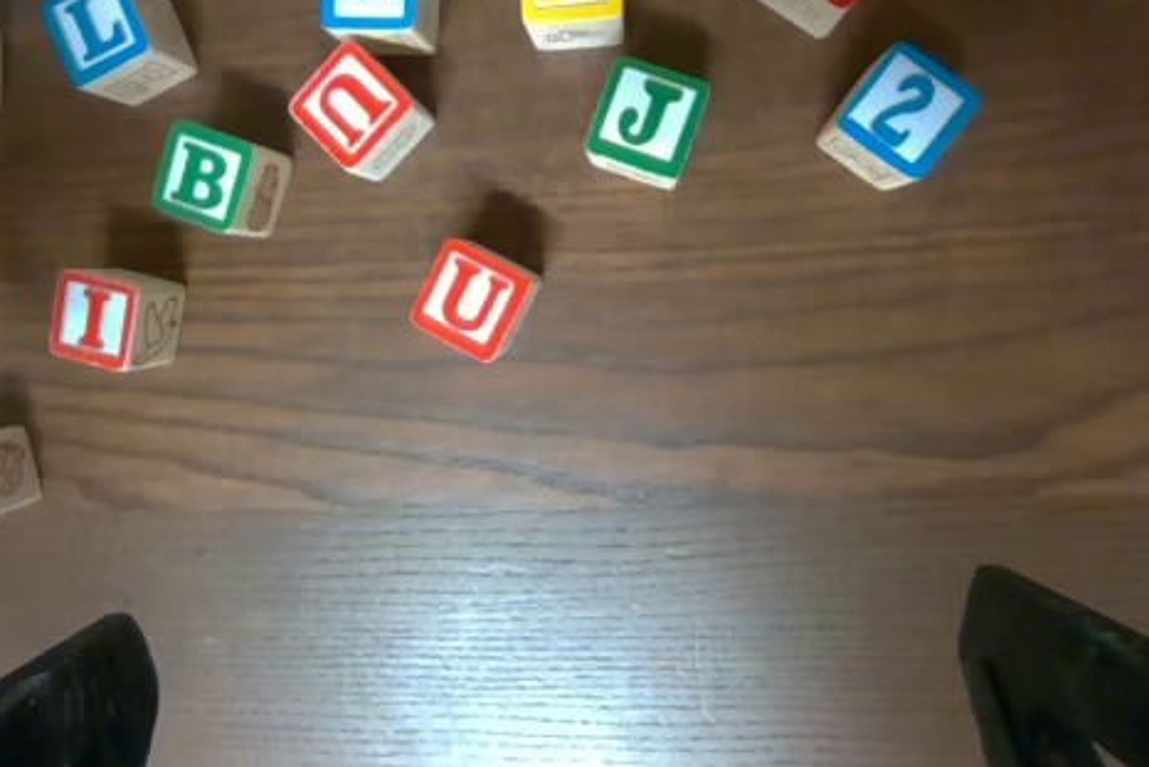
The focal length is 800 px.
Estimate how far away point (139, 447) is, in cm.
30.6
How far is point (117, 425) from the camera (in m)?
0.31
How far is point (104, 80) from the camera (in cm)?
26.3
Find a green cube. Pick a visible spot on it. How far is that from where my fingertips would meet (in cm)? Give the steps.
Where the fingertips would meet: pixel (527, 660), depth ≈ 9.5 cm
Green cube: pixel (654, 99), depth ≈ 23.7 cm
Ahead = object depth - fingertip depth = 23.7 - 9.5 = 14.2 cm
Right of the fingertips ≈ 3.7 cm
Down from the fingertips ≈ -11.4 cm
Straight-line distance = √(ahead² + right² + down²) = √(14.2² + 3.7² + (-11.4)²) = 18.6 cm
